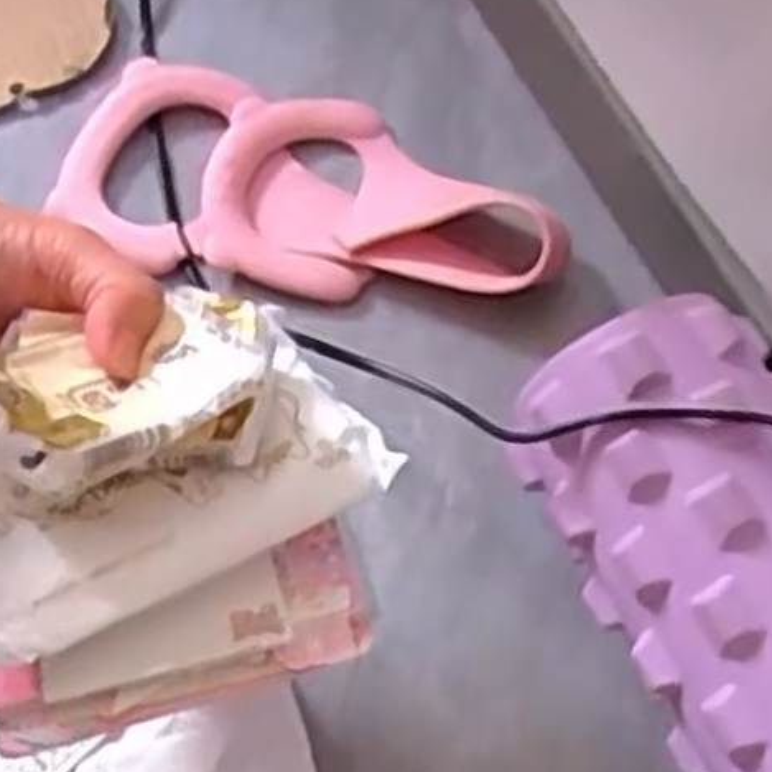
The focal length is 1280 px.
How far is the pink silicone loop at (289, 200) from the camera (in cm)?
58.7
